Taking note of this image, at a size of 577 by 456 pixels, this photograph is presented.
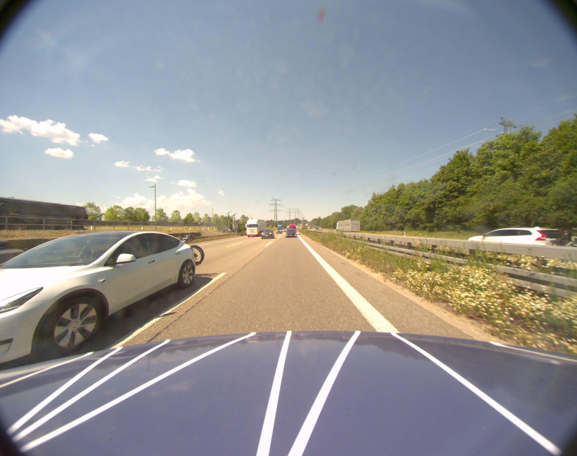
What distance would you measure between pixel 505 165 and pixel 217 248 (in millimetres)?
40781

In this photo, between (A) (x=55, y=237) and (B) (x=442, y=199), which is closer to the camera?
(A) (x=55, y=237)

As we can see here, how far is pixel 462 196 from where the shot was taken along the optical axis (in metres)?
33.0

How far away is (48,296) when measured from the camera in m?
2.59

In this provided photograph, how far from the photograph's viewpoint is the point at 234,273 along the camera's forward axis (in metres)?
7.90

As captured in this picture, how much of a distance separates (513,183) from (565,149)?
16.9ft

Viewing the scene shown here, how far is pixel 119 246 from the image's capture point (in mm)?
3956

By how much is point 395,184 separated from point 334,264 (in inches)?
2330

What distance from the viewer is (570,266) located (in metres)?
3.02

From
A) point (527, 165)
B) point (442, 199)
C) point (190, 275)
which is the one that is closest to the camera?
point (190, 275)

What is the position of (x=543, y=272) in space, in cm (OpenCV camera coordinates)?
(428, 70, 341)

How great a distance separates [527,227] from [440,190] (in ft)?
48.9

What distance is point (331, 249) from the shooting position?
1452cm

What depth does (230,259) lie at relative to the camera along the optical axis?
11.7 m

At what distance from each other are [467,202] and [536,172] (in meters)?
8.14

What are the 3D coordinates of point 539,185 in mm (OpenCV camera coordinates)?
(29184, -5190, 23707)

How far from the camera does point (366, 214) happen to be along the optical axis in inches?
2919

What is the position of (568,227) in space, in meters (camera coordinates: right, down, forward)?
(26.95, -0.28, 19.56)

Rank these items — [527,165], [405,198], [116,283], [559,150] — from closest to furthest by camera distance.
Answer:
1. [116,283]
2. [559,150]
3. [527,165]
4. [405,198]

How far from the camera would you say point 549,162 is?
920 inches

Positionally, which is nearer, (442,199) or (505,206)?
(505,206)

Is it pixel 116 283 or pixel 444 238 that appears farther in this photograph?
pixel 444 238

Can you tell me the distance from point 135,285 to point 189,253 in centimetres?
222
